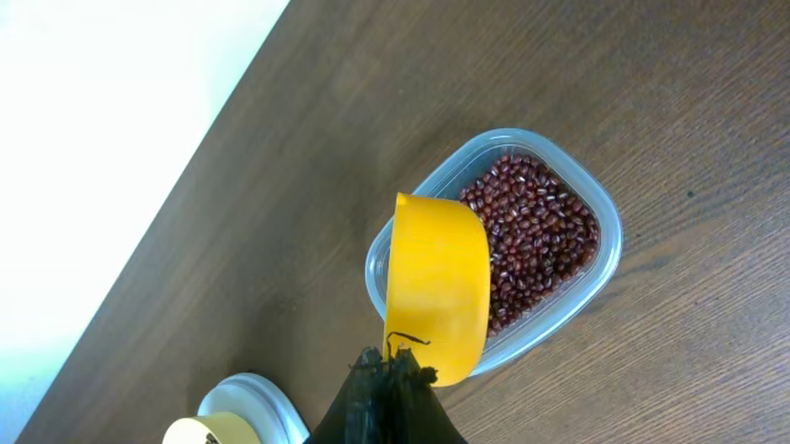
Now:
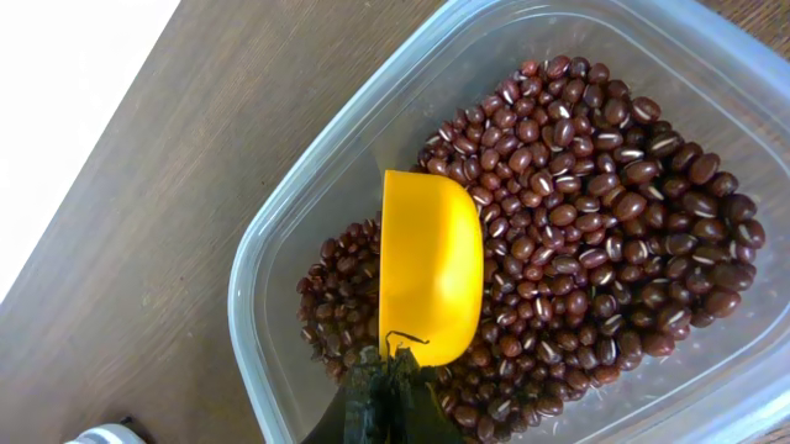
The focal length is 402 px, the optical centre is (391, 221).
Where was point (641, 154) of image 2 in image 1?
[554, 198]
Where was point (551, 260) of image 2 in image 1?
[520, 244]
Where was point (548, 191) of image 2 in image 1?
[516, 215]
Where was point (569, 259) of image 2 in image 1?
[528, 243]
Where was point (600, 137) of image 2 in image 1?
[537, 190]
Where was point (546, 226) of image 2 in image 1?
[517, 229]
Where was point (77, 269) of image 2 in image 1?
[179, 274]
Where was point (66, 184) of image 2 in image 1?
[155, 210]
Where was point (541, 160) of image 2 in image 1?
[512, 200]
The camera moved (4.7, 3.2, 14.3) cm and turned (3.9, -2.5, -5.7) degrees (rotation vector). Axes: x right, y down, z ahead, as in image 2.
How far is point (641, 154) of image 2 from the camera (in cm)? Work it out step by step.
Same point in image 1: (554, 198)
Lens distortion: small
Without the rotation = (554, 198) rotated by (-3.9, 2.5, 5.7) degrees = (575, 243)
Shift in y = 243 - 154 = 89 px
Pixels from centre = 243 - 221 = 22 px
Depth = (focal length * move down - pixels from centre * move ahead) / shift = (402 * 3.2 - 22 * 14.3) / 89 = (1286.4 - 314.6) / 89 = 971.8 / 89 = 10.9 cm
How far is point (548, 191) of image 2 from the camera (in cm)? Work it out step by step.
Same point in image 1: (516, 215)
Lens distortion: small
Without the rotation = (516, 215) rotated by (-3.9, 2.5, 5.7) degrees = (534, 256)
Shift in y = 256 - 191 = 65 px
Pixels from centre = 256 - 221 = 35 px
Depth = (focal length * move down - pixels from centre * move ahead) / shift = (402 * 3.2 - 35 * 14.3) / 65 = (1286.4 - 500.5) / 65 = 785.9 / 65 = 12.1 cm
